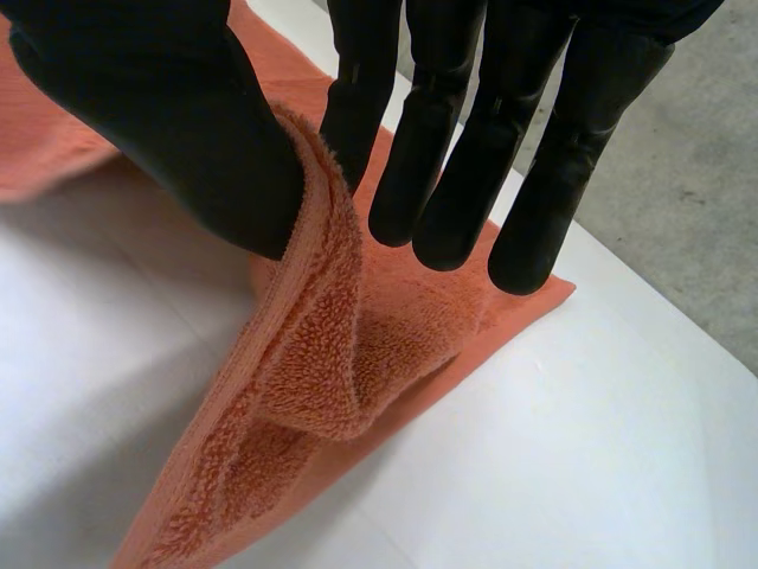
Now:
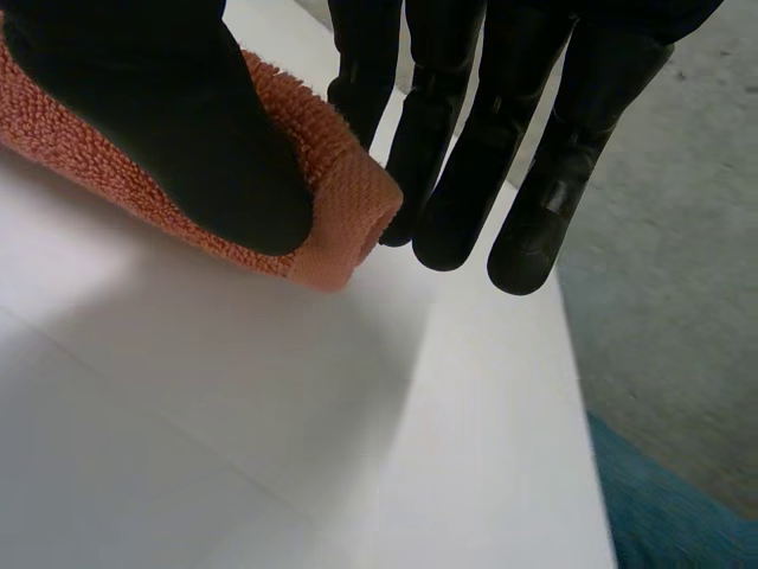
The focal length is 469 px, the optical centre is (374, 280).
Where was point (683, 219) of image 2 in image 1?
out of view
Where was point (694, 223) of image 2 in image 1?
out of view
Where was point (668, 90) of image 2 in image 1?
out of view
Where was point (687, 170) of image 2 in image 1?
out of view
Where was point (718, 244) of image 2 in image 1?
out of view
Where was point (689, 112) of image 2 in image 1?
out of view
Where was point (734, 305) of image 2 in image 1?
out of view
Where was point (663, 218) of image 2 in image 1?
out of view
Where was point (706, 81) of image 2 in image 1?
out of view
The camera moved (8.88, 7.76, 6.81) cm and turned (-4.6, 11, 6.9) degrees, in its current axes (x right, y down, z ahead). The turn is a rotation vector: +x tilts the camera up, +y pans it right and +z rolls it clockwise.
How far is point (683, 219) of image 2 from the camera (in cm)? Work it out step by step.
Match in image 1: out of view, so can't triangulate
Estimated depth ≈ 55.8 cm
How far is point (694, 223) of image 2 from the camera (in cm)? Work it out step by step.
Match in image 1: out of view, so can't triangulate
Estimated depth ≈ 55.7 cm
